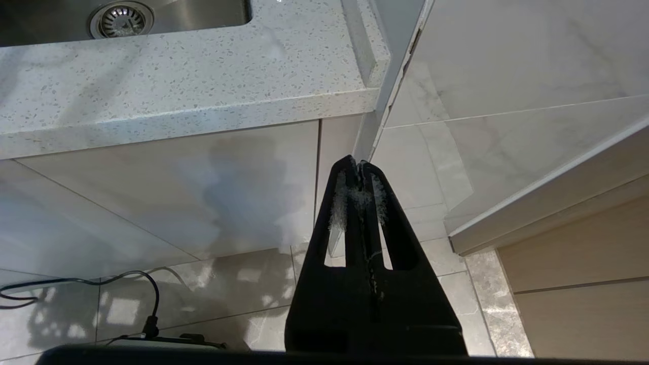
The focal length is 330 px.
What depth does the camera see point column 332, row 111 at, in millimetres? 323 mm
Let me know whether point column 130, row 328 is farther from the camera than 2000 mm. no
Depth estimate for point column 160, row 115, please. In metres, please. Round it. 0.29 m
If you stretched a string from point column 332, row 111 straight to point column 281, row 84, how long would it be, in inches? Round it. 2 in
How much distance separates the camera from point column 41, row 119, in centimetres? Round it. 28 cm
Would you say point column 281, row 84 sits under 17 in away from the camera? yes
